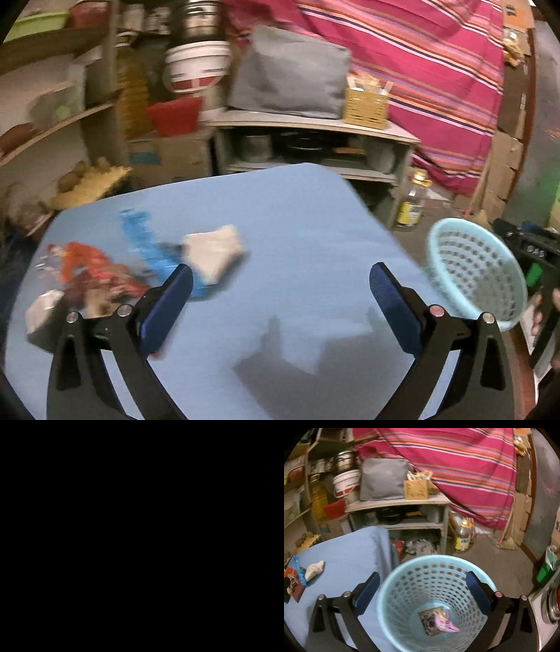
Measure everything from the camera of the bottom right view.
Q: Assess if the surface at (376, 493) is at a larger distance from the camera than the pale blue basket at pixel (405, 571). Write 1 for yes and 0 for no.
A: 1
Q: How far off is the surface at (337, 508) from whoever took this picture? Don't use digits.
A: twenty-four inches
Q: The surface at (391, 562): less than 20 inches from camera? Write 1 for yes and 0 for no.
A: 1
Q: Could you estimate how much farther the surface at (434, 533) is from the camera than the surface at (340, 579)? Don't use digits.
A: thirty-two inches
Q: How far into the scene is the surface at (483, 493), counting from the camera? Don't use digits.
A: thirty-five inches
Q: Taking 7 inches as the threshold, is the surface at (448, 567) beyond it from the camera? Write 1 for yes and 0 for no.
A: 1
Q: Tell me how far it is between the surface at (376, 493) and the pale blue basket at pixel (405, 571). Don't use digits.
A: twenty-eight inches
